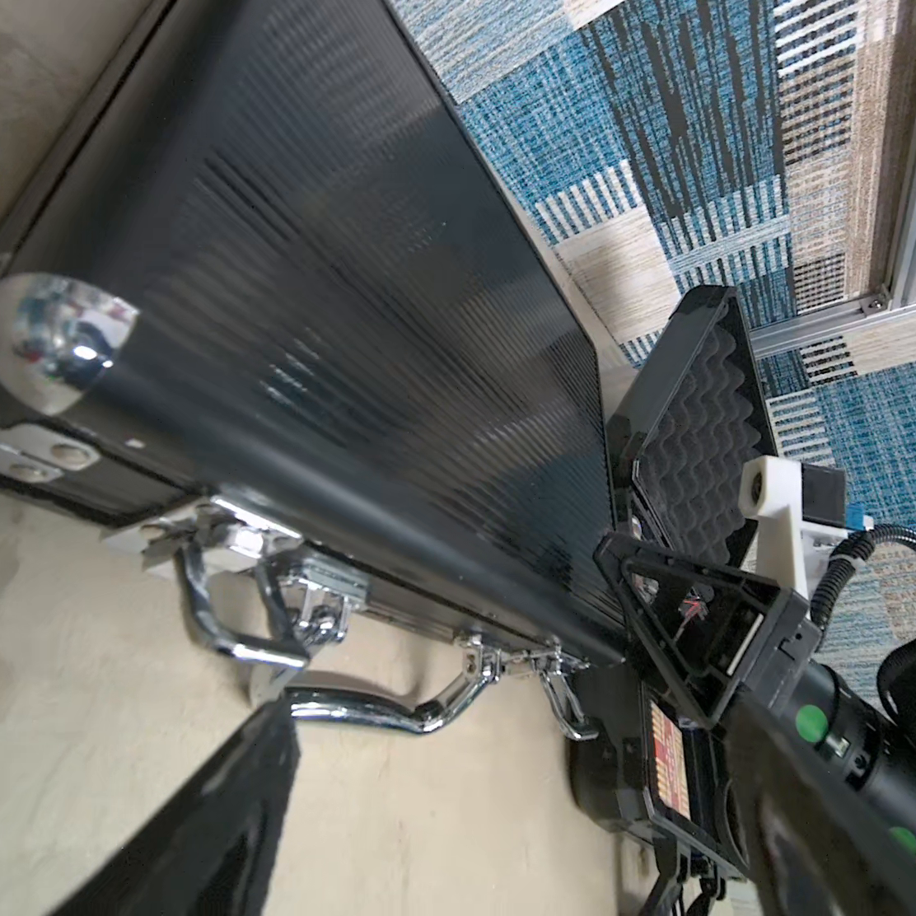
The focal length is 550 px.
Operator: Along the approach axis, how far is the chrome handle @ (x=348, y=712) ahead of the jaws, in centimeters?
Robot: ~6.2 centimeters.
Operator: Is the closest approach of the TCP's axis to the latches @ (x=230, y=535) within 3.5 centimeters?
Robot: No.
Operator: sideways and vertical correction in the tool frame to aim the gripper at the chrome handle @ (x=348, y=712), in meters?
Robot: Left by 0.056 meters / down by 0.083 meters.
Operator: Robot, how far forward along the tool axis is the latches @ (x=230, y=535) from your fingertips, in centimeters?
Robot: ~3.2 centimeters.
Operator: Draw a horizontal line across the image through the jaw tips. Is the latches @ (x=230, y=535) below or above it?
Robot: Above.
